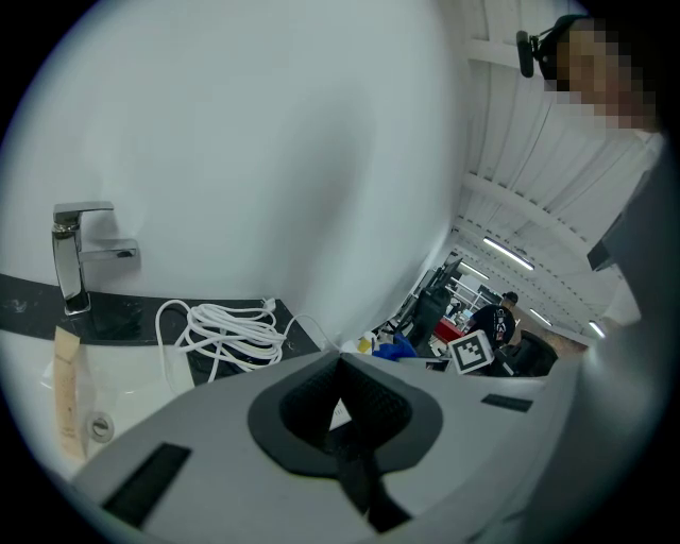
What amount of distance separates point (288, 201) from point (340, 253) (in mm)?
345

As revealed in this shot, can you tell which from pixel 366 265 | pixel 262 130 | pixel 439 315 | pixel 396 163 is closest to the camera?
pixel 262 130

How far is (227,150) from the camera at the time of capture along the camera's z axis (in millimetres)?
222

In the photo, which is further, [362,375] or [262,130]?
[262,130]

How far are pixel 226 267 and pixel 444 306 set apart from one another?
6.973 feet

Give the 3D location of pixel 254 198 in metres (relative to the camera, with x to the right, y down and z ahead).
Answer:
(-0.194, -0.165, 0.315)

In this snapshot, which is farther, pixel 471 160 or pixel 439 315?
pixel 471 160

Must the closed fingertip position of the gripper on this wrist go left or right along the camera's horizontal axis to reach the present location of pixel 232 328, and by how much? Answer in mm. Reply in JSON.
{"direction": "left", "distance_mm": 225}

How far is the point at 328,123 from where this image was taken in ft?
1.06

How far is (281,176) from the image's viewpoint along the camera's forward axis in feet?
1.08

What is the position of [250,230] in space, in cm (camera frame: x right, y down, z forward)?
(-21.7, -10.0, 34.6)

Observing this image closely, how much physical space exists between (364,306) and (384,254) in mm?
550

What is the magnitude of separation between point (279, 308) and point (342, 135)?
54.3 cm

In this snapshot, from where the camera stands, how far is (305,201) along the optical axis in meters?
0.42

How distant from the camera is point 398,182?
0.72 meters

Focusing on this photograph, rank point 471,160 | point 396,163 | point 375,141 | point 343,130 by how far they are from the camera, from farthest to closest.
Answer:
point 471,160
point 396,163
point 375,141
point 343,130

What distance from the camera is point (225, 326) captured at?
268mm

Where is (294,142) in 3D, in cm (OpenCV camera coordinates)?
(-10.7, -29.8, 30.4)

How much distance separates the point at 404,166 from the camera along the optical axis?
0.68 metres

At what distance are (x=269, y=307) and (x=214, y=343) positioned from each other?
0.17m

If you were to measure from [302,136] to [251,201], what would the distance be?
0.637ft

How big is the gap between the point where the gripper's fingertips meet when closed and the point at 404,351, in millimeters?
293

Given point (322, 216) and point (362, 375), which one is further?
point (322, 216)

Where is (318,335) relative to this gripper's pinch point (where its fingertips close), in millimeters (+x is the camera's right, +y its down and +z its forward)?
(-153, 345, 851)

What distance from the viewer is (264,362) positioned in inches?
11.63

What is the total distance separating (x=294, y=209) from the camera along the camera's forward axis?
40.7 cm

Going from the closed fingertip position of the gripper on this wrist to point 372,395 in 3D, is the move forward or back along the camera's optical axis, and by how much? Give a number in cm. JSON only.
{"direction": "back", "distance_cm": 4.0}
